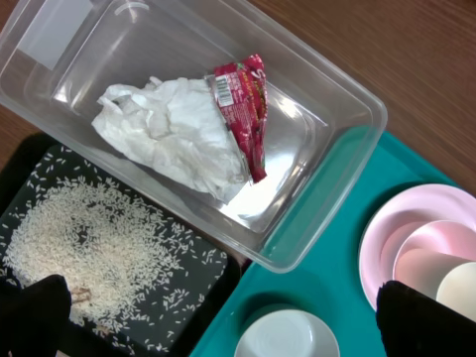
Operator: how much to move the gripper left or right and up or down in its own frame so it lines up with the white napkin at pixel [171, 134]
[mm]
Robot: left: 58 mm / down: 36 mm
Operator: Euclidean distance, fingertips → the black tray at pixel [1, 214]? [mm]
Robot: around 367 mm
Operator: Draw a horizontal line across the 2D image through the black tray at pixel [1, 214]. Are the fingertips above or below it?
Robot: below
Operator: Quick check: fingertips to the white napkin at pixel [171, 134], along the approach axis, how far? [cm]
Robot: around 25.9 cm
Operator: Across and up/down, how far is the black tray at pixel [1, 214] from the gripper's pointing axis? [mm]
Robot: left: 254 mm / down: 122 mm
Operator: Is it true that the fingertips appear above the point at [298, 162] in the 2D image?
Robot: no
